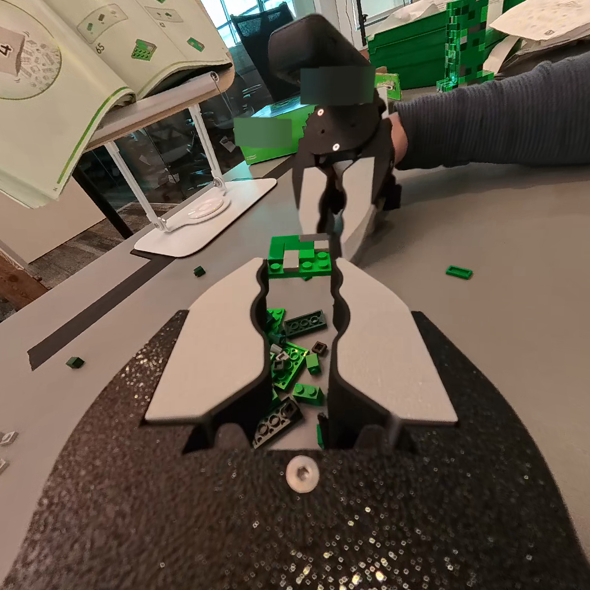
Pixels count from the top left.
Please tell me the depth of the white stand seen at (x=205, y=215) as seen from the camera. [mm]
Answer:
438 mm.
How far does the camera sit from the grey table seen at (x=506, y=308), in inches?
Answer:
7.0 in.
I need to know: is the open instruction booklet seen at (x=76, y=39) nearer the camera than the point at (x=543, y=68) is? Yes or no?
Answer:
No.
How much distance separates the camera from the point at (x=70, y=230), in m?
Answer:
3.114 m.
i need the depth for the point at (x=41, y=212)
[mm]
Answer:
2887 mm.
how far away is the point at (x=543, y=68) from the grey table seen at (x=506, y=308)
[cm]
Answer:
22.7 cm.
